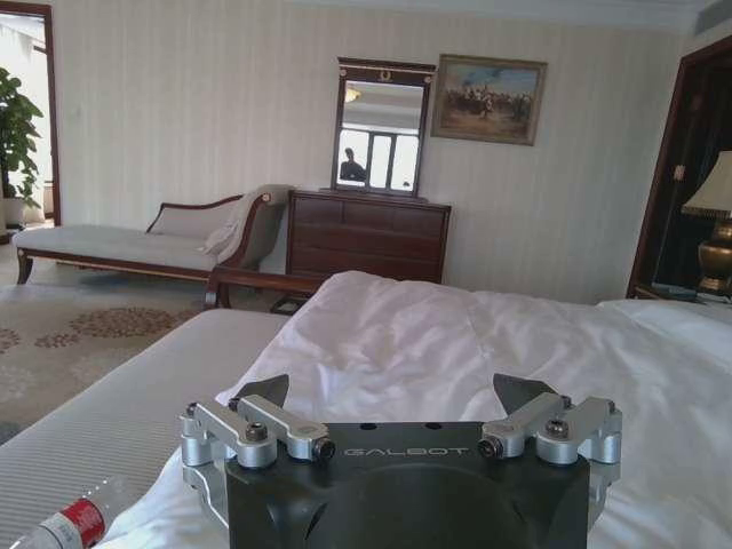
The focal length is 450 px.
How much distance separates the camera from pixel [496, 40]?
336.5 centimetres

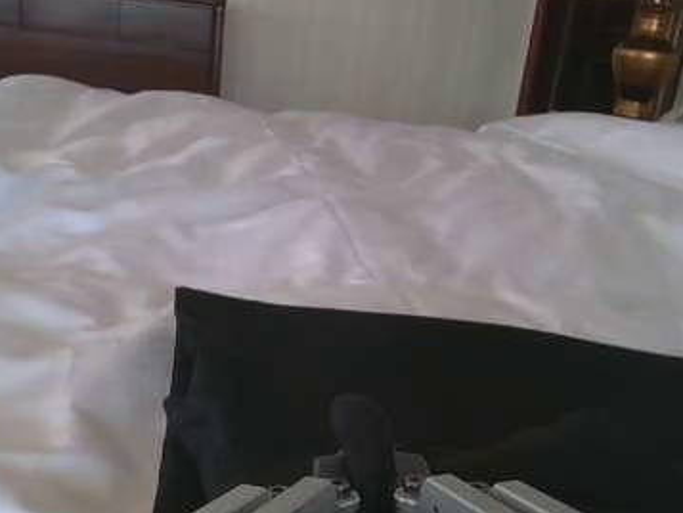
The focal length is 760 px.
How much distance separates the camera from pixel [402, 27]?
368.4 centimetres

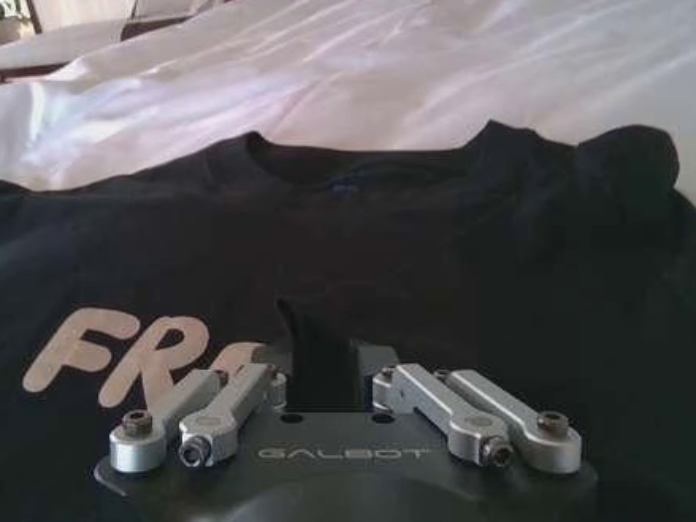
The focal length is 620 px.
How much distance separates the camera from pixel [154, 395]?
24.3 centimetres

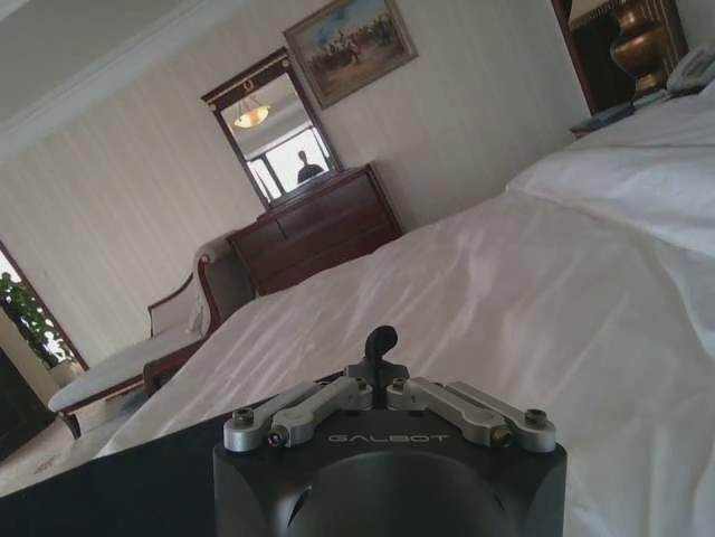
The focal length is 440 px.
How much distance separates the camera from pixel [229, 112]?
333.6 centimetres

